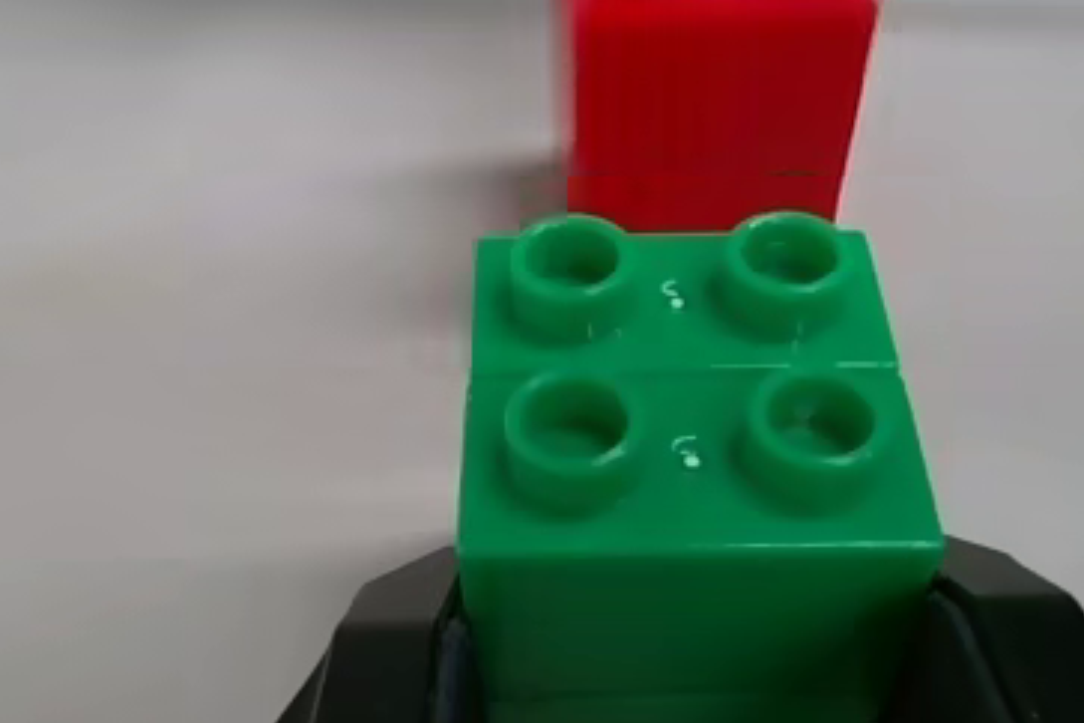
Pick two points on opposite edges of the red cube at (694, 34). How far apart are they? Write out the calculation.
True size ≈ 3.0 cm
Edge pixels: (561, 40), (872, 27)
Size in the image = √((872 - 561)² + (40 - 27)²) = 311 px
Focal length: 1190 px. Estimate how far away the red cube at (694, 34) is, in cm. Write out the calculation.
Depth = focal length × true size / size in the image = 1190 × 3.0 / 311 = 11.5 cm
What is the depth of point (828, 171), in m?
0.130
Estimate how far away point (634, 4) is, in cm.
11.4
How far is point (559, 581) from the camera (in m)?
0.081
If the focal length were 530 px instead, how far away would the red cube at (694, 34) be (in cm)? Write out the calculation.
Depth = focal length × true size / size in the image = 530 × 3.0 / 311 = 5.1 cm
